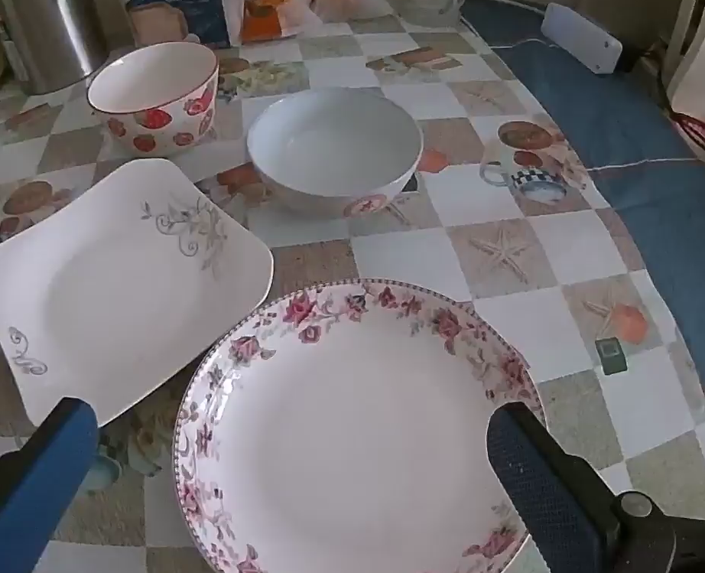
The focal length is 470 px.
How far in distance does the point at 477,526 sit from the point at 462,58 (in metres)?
0.458

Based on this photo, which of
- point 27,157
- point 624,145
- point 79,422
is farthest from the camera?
point 624,145

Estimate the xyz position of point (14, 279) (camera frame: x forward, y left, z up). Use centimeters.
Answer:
(26.0, 22.8, 0.2)

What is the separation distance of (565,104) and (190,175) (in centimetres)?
37.6

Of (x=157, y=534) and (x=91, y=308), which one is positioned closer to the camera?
(x=157, y=534)

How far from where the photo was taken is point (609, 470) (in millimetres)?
229

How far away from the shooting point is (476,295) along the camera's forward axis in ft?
0.962

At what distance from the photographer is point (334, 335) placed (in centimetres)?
26.3

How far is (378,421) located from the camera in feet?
0.788

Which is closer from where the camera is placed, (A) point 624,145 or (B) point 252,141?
(B) point 252,141

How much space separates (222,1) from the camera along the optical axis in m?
0.422

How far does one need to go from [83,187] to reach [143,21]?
0.758ft

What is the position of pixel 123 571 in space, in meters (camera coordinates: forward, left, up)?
(0.185, 0.110, -0.147)

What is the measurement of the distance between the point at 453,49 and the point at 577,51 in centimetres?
17.3

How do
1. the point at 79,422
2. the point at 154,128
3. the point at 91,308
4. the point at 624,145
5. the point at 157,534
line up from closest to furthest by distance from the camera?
the point at 79,422 < the point at 157,534 < the point at 91,308 < the point at 154,128 < the point at 624,145

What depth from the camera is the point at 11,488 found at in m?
0.059

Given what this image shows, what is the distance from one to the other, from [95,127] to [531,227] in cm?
40.1

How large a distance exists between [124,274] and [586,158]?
1.290 feet

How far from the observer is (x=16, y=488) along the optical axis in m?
0.059

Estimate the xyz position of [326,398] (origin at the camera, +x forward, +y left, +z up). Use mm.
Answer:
(247, 13, -60)

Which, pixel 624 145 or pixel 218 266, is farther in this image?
pixel 624 145

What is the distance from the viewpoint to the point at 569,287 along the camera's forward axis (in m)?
0.298

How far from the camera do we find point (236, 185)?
342 mm
